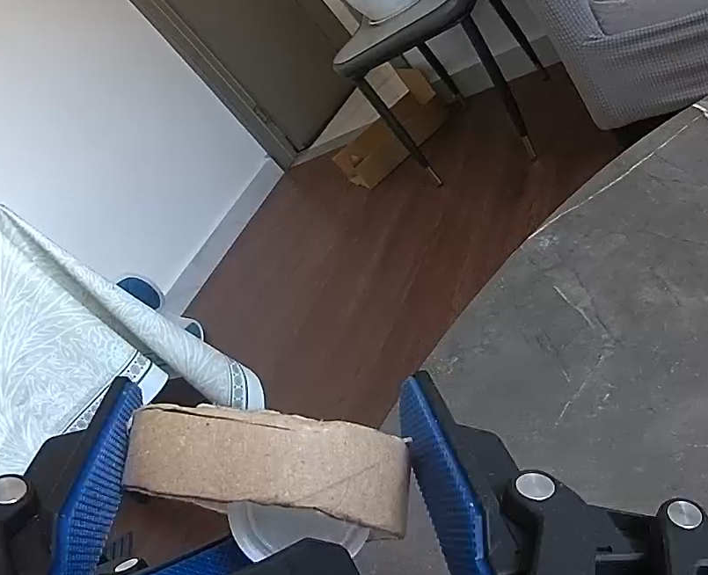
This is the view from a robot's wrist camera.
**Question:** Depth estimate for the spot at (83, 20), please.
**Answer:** 69.2 inches

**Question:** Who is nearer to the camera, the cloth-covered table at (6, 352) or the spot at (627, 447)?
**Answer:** the spot at (627, 447)

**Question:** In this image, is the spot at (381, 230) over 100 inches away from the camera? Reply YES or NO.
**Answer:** NO

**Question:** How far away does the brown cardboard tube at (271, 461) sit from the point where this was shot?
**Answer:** 3.6 inches

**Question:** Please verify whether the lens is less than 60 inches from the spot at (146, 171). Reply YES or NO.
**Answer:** NO

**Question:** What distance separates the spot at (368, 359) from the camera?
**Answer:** 44.8 inches

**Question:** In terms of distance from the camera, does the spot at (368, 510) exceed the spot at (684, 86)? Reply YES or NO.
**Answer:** NO

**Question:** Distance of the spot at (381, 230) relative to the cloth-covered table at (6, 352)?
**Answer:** 43.4 inches

